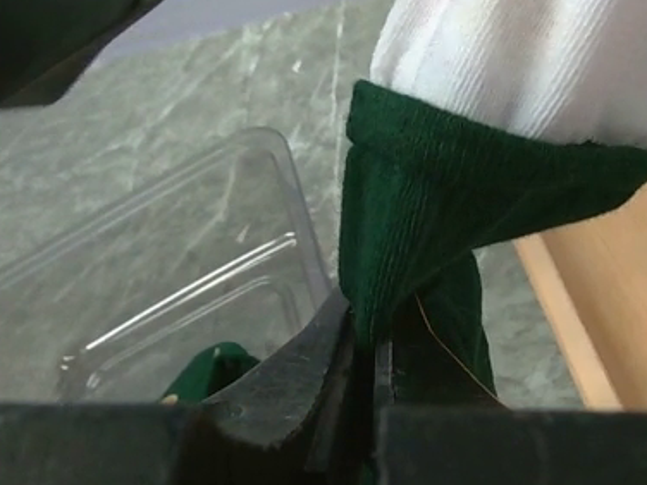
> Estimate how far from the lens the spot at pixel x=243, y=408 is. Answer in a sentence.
The distance between the lens and the spot at pixel x=243, y=408 is 77 millimeters.
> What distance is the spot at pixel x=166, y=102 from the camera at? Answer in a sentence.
Seen from the camera, the spot at pixel x=166, y=102 lies at a depth of 750 millimeters.
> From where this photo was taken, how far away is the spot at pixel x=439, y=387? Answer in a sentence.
Along the camera's viewing axis, the spot at pixel x=439, y=387 is 82 millimeters out.
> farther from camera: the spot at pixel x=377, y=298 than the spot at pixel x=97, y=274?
No.
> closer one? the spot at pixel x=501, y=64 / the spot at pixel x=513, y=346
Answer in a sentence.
Comparing how far the spot at pixel x=501, y=64 and the spot at pixel x=513, y=346 are from the camera, the nearer is the spot at pixel x=501, y=64.
